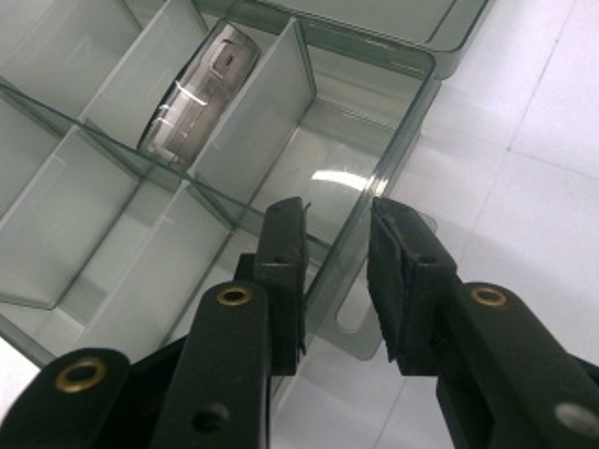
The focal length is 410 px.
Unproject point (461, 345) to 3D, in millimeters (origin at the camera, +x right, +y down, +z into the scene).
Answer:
(26, 19, 65)

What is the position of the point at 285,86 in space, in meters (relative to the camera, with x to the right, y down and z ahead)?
(-0.005, -0.048, 0.143)

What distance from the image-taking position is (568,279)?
0.417 ft

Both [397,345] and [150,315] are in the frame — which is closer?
[397,345]

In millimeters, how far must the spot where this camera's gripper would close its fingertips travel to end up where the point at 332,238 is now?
35

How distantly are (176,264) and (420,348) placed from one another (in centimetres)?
8.3

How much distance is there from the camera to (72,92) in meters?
0.177

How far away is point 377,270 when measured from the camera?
9.2 centimetres

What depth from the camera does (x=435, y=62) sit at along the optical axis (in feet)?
0.370

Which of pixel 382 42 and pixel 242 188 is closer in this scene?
pixel 382 42

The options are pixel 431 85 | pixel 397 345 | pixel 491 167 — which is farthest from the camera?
pixel 491 167

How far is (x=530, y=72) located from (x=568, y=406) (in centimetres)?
14.4

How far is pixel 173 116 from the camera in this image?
12.6 cm

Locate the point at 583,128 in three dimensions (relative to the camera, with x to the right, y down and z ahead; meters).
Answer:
(0.101, -0.034, 0.142)

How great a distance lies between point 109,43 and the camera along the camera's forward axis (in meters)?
0.183

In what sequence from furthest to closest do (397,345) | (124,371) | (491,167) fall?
(491,167)
(397,345)
(124,371)

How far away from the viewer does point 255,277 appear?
0.076m

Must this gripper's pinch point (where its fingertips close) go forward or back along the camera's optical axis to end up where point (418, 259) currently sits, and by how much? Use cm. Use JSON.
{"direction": "back", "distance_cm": 3.8}

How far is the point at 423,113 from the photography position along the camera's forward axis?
120mm

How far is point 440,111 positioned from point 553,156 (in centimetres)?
4.2

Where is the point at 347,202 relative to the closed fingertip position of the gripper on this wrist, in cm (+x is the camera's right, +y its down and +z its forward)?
(0.7, -1.6, 3.7)

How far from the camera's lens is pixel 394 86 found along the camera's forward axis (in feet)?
0.527

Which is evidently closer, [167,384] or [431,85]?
[167,384]

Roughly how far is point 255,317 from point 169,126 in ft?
0.266

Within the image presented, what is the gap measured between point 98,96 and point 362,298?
111 mm

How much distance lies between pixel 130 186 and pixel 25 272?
1.87 inches

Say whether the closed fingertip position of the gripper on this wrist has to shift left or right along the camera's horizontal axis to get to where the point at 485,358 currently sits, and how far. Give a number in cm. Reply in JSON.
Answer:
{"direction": "right", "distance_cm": 1.7}
